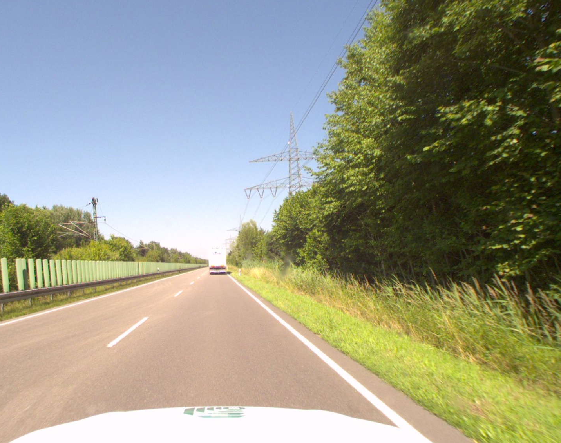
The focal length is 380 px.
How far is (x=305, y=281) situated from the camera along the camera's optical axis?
19409mm

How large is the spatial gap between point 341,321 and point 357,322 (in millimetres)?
941

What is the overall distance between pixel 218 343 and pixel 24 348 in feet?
12.2

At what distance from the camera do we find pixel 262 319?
1023 cm

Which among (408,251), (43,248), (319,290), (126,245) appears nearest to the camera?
(408,251)

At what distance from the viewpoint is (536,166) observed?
8.41m

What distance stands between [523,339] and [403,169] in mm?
6682

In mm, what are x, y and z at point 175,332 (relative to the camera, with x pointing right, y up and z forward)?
(-2365, -2450, 8005)

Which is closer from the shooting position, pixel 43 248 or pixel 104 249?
pixel 43 248

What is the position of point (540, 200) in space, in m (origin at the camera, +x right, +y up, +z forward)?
(4.62, 0.31, 8.10)

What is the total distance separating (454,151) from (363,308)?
4648 mm

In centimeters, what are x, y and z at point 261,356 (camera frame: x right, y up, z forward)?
(-34, -216, 601)

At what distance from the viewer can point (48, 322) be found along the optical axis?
9.36 metres

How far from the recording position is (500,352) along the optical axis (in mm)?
6074

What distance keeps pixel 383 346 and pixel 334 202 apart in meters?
9.85

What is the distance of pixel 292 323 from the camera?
9.69m

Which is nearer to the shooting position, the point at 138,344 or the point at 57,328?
the point at 138,344

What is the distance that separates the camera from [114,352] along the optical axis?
240 inches

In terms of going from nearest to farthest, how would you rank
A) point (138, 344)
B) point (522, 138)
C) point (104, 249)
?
1. point (138, 344)
2. point (522, 138)
3. point (104, 249)

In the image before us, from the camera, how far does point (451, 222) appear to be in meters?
13.5

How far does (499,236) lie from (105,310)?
11403mm

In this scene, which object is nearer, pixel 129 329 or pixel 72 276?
pixel 129 329

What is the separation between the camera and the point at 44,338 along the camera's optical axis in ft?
23.7
